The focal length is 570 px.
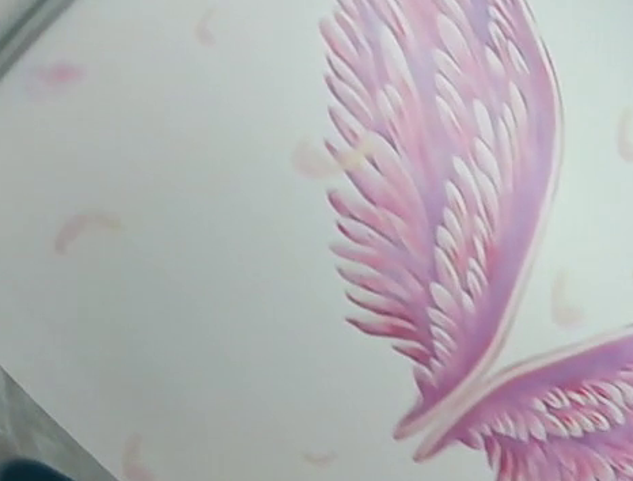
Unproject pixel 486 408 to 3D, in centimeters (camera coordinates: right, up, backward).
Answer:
(20.4, -18.6, -62.3)

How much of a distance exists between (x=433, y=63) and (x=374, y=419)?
0.387 meters

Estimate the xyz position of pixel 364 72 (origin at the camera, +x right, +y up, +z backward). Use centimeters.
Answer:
(5.4, 17.2, -56.6)

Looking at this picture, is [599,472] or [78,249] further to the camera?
[599,472]

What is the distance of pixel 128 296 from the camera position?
1.834ft

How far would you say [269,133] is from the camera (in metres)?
0.561

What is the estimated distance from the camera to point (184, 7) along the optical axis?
0.536m

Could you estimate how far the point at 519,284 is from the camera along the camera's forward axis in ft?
2.007

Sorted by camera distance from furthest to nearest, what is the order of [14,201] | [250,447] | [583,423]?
[583,423] → [250,447] → [14,201]

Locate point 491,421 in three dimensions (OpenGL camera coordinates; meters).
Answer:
(0.212, -0.204, -0.626)

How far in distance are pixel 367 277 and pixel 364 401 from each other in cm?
13.4

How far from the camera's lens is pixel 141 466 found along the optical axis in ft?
1.898

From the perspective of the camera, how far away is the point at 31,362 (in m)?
0.552

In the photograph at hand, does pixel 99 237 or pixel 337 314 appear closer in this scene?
pixel 99 237

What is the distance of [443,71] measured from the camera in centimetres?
57.6

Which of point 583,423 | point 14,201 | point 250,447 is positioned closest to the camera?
point 14,201

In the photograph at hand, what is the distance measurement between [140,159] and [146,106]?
2.14 inches

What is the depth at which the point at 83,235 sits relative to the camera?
54.7 centimetres

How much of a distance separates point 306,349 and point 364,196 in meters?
0.168

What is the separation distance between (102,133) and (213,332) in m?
0.233

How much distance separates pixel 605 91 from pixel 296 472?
58.0 cm

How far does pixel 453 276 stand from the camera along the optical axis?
60.0cm

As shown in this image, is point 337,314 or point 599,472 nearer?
point 337,314
